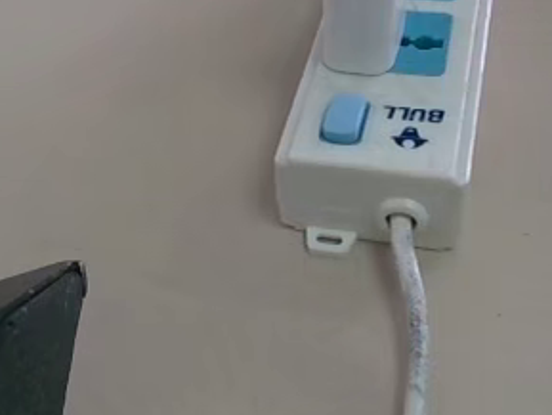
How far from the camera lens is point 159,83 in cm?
29.2

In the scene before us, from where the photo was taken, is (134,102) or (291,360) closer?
(291,360)

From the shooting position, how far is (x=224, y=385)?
8.19 inches

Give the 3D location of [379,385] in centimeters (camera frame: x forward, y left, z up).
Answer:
(20.5, -2.8, -4.9)

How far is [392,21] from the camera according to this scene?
0.224m

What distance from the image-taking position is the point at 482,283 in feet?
0.735

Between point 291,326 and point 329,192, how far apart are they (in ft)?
0.134

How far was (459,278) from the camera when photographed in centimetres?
22.6

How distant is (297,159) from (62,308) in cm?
13.3

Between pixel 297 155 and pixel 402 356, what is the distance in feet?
0.211

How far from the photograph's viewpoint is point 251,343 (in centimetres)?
21.8

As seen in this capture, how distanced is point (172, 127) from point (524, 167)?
0.405 feet

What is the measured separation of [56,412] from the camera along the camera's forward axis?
3.51 inches

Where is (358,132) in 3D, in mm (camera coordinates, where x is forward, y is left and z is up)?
(219, -24, 21)

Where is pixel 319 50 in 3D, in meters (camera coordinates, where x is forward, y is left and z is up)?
(0.245, -0.014, 0.050)

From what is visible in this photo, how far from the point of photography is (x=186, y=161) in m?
0.265

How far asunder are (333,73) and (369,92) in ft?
0.048

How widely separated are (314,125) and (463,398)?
0.089 m

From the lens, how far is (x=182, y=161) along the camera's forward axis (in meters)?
0.265

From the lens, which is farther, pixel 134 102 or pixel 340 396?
pixel 134 102
